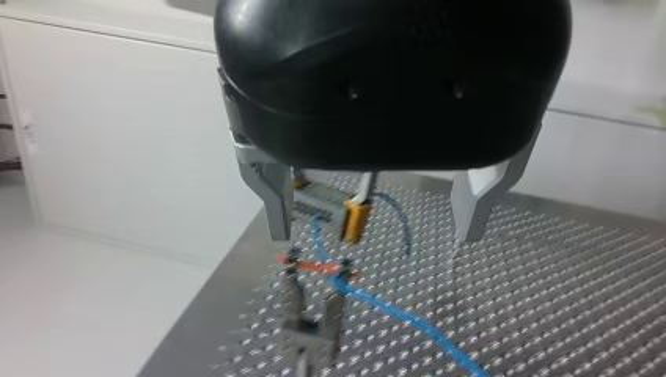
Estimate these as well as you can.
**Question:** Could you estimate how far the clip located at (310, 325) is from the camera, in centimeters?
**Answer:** 25.1 cm.

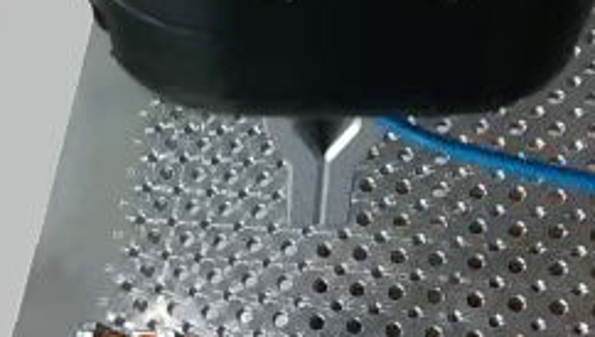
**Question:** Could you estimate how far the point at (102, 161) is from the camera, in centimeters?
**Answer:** 45.7 cm.

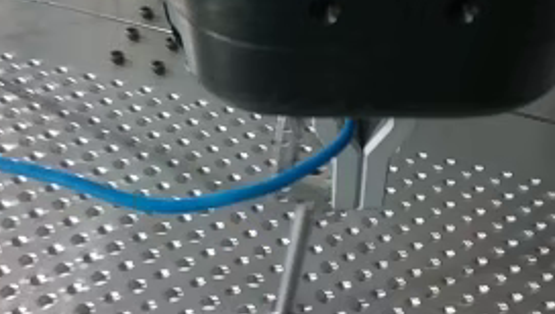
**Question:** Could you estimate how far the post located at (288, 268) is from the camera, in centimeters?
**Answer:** 29.3 cm.

